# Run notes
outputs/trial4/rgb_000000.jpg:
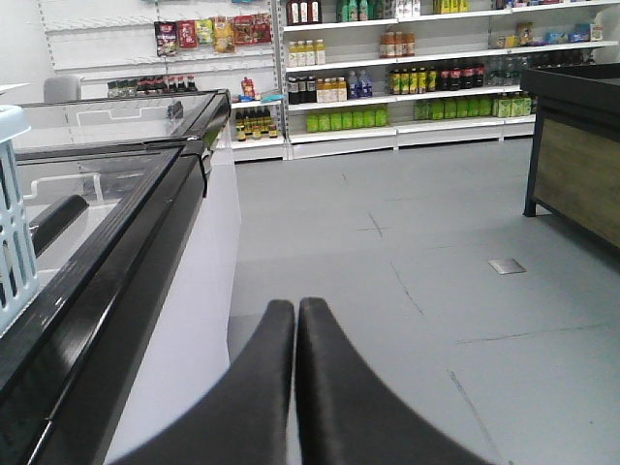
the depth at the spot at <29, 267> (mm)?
About 391 millimeters.
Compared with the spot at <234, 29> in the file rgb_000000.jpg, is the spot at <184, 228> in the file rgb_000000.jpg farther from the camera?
No.
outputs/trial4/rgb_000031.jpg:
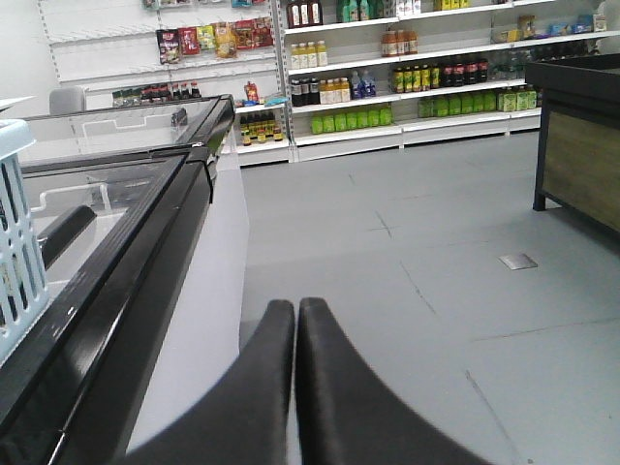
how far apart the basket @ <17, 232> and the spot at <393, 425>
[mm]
About 375 millimeters.
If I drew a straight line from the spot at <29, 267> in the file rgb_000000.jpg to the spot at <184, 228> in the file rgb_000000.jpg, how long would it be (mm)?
About 273 millimeters.
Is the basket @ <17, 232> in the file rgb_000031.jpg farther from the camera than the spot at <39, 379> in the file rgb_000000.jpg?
Yes.
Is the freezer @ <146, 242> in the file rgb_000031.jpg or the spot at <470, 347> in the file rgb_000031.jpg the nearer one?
The freezer @ <146, 242> in the file rgb_000031.jpg.
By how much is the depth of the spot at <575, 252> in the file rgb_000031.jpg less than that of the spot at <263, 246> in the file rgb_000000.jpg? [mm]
367 millimeters.
